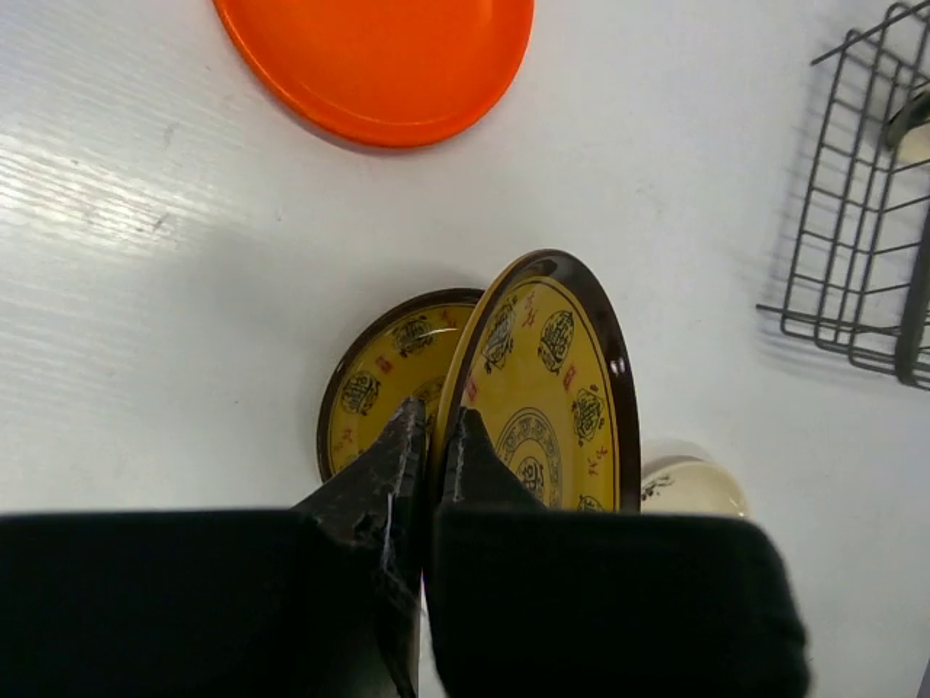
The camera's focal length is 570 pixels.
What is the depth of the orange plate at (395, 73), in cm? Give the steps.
True size ≈ 12.7 cm
Opposite edges: (256, 73), (515, 73)
Size in pixels = 515 - 256 = 259 px
Distance from the camera = focal length · true size / size in pixels = 570 · 12.7 / 259 = 27.9 cm
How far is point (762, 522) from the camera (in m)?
0.45
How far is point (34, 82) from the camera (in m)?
0.22
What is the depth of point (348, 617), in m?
0.06
